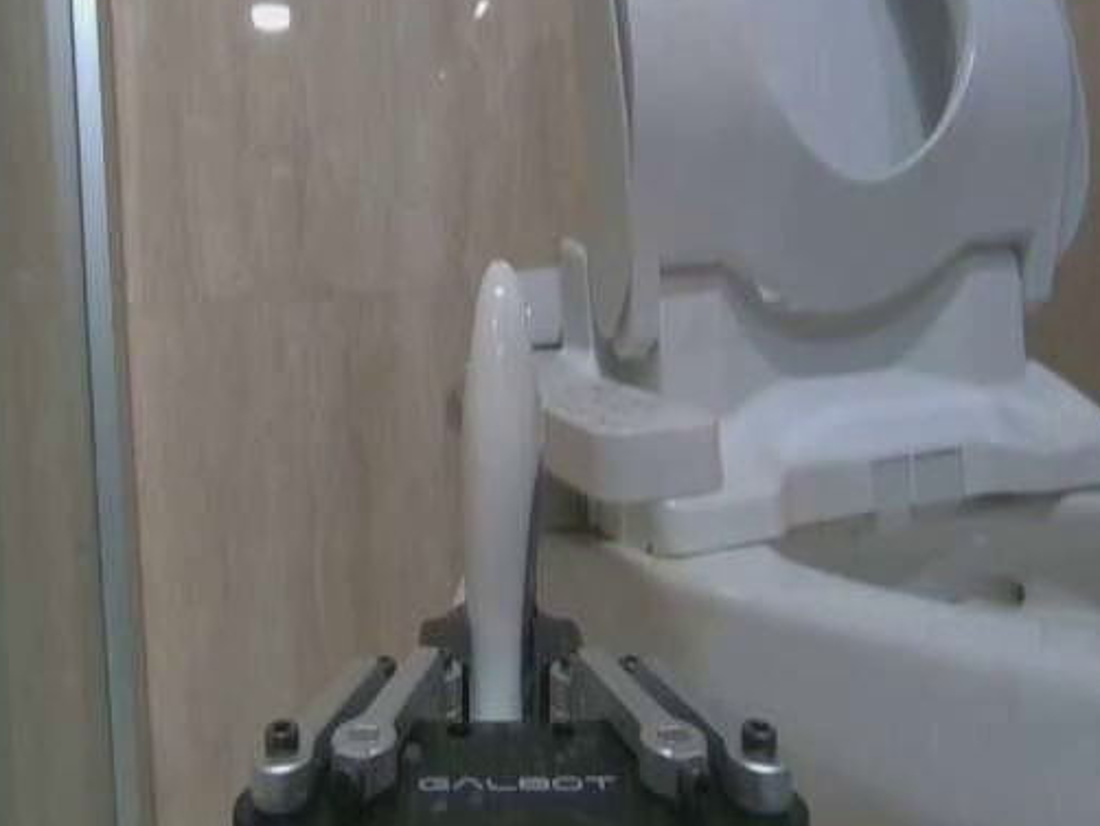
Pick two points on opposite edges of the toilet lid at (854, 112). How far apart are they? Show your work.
Real size ≈ 39.6 cm
Opposite edges: (587, 119), (1080, 107)
Apparent size = √((1080 - 587)² + (119 - 107)²) = 493 px
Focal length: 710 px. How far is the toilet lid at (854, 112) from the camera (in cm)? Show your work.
Depth = focal length × real size / apparent size = 710 × 39.6 / 493 = 57.0 cm
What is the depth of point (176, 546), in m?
0.739
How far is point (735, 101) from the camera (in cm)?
50.0
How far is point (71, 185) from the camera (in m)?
0.692
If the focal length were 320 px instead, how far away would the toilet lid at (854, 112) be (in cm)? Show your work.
Depth = focal length × real size / apparent size = 320 × 39.6 / 493 = 25.7 cm
